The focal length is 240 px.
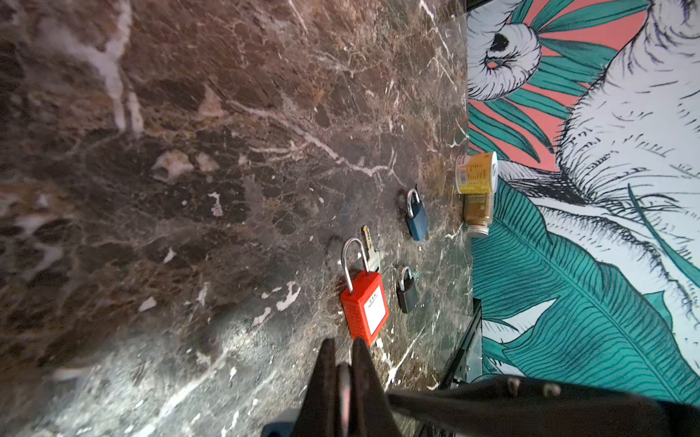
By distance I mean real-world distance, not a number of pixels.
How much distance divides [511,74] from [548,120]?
134 mm

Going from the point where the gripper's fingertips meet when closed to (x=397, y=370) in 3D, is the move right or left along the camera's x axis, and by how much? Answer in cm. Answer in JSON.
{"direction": "right", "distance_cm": 6.6}

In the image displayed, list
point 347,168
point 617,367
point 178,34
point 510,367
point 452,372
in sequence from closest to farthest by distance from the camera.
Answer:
point 178,34 → point 347,168 → point 452,372 → point 617,367 → point 510,367

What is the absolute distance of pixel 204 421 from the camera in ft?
0.409

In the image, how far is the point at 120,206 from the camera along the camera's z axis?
0.330ft

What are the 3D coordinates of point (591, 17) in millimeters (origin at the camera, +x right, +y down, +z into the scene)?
(504, -366, 495)

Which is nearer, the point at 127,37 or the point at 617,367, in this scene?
the point at 127,37

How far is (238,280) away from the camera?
0.139 m

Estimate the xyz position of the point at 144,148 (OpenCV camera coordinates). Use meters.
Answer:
(-0.086, -0.025, 0.107)

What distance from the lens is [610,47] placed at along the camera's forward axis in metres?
0.483

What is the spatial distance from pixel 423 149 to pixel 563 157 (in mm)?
414

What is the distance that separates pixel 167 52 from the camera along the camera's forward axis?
0.372 ft

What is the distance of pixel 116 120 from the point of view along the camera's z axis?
100 mm

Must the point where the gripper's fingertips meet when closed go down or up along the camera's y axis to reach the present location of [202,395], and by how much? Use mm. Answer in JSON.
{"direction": "down", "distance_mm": 37}

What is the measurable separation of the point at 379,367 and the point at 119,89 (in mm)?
291

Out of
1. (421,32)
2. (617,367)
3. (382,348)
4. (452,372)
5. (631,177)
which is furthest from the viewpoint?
(617,367)

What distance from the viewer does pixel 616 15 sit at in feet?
1.557

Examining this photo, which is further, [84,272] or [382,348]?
[382,348]

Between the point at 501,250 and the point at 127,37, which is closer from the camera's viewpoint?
the point at 127,37

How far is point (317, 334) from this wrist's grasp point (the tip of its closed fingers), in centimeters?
10.3

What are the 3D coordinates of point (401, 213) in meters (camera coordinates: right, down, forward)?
(0.073, 0.003, 0.303)

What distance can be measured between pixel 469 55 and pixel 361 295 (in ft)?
2.283

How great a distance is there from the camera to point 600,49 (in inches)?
19.38

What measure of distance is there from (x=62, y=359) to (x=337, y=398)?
0.333ft

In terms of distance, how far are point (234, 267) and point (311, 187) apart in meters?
0.076

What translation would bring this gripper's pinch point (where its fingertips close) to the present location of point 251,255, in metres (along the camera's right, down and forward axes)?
(-0.053, -0.026, 0.052)

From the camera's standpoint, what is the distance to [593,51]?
0.498m
